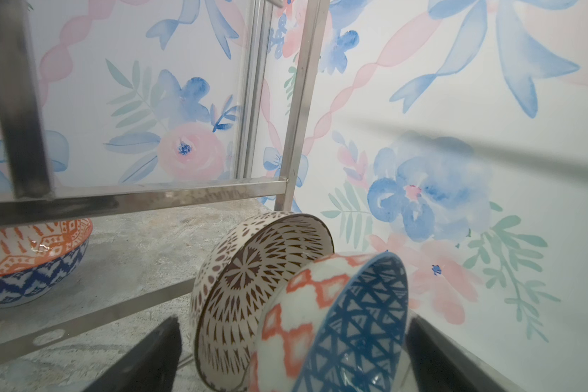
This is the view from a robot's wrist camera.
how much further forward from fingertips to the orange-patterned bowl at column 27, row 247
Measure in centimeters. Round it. 15
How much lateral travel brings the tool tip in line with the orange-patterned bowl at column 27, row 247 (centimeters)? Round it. left 29
